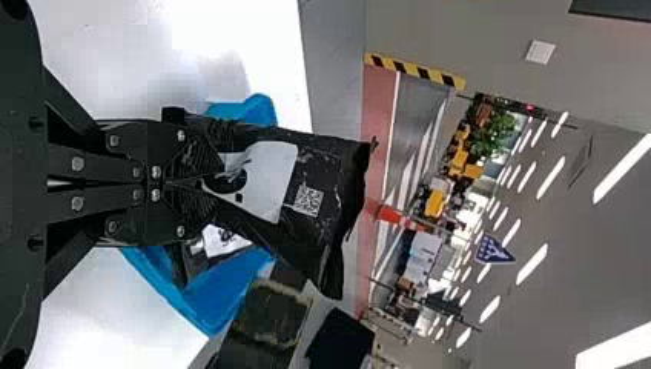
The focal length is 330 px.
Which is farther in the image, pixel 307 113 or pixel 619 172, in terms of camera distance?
pixel 619 172

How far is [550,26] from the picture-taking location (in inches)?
72.66

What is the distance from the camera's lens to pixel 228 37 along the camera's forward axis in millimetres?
416

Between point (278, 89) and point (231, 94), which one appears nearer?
point (231, 94)

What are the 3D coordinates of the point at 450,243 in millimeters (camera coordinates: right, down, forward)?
(3213, 1559, 8542)

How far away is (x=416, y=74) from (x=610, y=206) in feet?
10.904

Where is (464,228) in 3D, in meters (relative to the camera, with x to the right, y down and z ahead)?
(3.711, 1.209, 8.877)

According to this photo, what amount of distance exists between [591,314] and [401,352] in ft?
12.893

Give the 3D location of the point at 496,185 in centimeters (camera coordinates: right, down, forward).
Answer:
(503.1, 6.0, 974.6)

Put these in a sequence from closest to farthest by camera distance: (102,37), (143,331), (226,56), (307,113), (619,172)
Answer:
(102,37) → (226,56) → (143,331) → (307,113) → (619,172)

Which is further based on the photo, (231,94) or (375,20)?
(375,20)

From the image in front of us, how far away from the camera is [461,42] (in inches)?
84.36

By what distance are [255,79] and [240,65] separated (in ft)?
0.128

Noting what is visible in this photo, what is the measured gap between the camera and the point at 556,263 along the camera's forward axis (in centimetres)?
460.4

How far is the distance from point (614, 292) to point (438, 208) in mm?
5272

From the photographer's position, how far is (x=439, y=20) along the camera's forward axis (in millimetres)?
2126

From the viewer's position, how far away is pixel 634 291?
2.955 m

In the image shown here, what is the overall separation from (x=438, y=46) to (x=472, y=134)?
342.41 inches

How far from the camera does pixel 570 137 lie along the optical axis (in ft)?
21.437

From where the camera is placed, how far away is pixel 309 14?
1.860m

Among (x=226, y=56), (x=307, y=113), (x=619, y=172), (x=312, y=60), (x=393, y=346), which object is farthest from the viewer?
(x=393, y=346)

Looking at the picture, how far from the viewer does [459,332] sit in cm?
683.3

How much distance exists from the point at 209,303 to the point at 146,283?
0.101 metres
